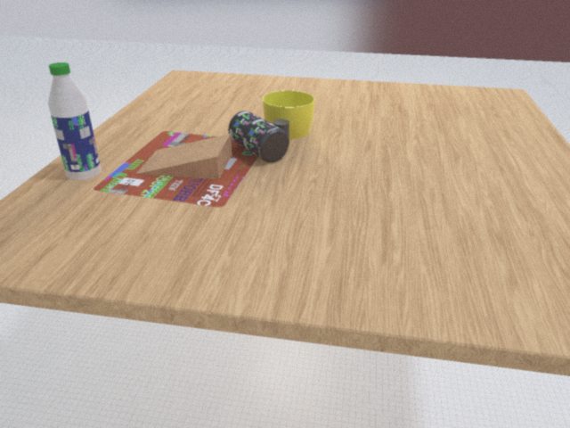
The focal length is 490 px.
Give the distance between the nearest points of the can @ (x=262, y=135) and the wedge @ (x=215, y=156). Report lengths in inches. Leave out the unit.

0.7

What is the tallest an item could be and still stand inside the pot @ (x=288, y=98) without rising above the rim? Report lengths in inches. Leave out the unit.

2.5

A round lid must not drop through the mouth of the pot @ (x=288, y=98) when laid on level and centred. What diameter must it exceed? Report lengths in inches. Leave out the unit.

4.2

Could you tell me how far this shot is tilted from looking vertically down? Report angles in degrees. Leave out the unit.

58

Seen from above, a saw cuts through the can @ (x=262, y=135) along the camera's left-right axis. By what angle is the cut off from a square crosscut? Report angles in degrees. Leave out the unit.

36

